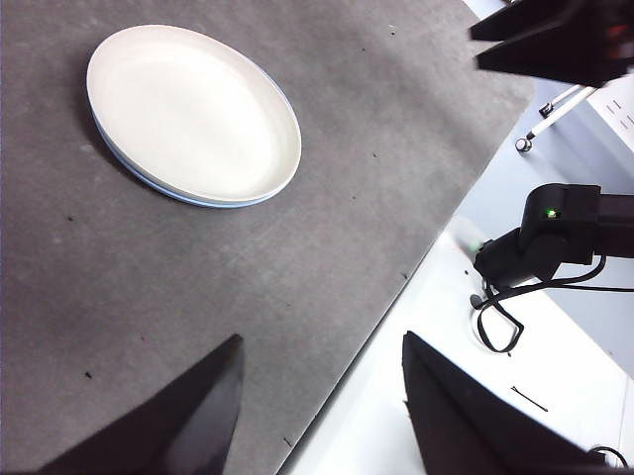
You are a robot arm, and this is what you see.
How distant is the white plate seen at (199, 123) from the gripper fingertips?
Options: 61.4 cm | 37.9 cm
37.9 cm
